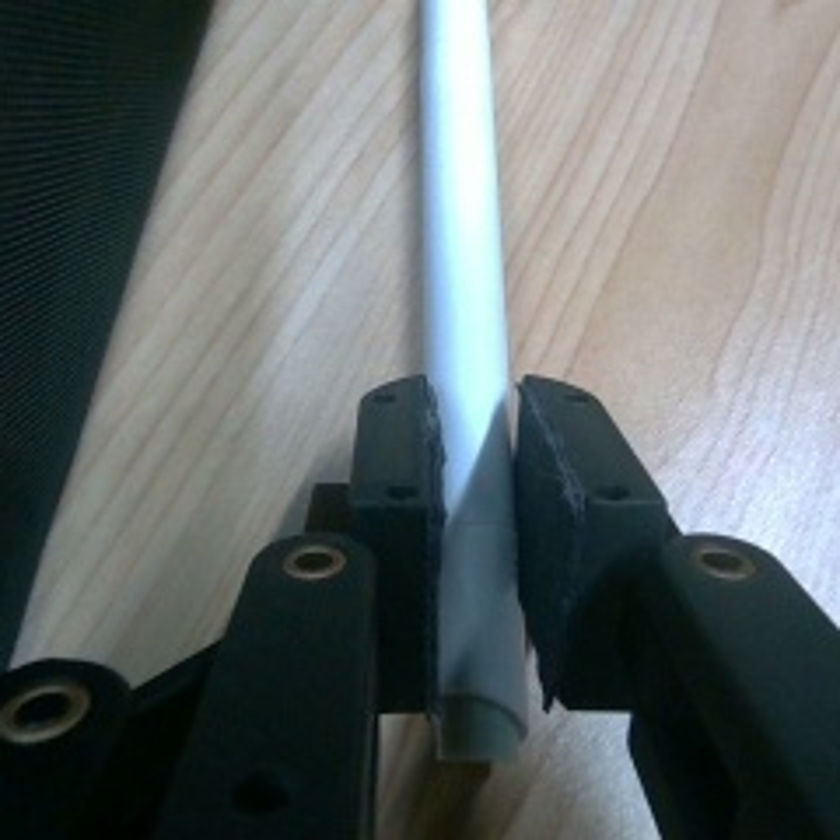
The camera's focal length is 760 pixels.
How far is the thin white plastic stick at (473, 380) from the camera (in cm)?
9.9
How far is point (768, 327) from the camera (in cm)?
12.5
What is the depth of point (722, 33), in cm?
15.4
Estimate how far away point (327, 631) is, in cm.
6.4
